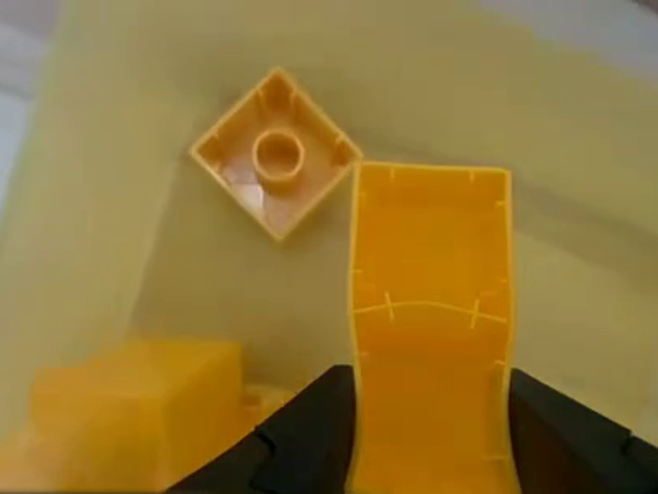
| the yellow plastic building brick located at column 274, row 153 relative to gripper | left by 0.037 m, up by 0.042 m and forward by 0.051 m |
